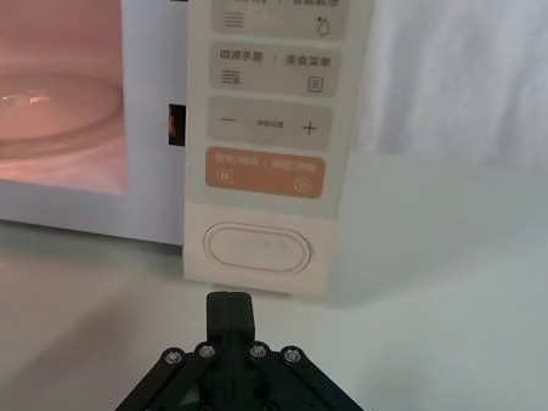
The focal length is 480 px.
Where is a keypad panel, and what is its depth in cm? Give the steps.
Location: (284, 39)
Endpoints: (188, 64), (362, 71)
Size in pixels = sqrt((362 - 188)^2 + (71 - 64)^2) = 174 px
True size ≈ 7.8 cm
Distance = focal length * true size / size in pixels = 480 * 7.8 / 174 = 21.5 cm
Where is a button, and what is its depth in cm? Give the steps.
Location: (259, 248)
Endpoints: (203, 242), (310, 253)
Size in pixels = sqrt((310 - 203)^2 + (253 - 242)^2) = 108 px
True size ≈ 5.8 cm
Distance = focal length * true size / size in pixels = 480 * 5.8 / 108 = 25.8 cm
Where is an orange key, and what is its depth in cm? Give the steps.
Location: (264, 173)
Endpoints: (205, 166), (324, 178)
Size in pixels = sqrt((324 - 205)^2 + (178 - 166)^2) = 120 px
True size ≈ 5.9 cm
Distance = focal length * true size / size in pixels = 480 * 5.9 / 120 = 23.6 cm
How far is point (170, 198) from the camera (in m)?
0.275
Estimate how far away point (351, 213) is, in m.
0.375
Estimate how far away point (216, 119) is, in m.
0.233
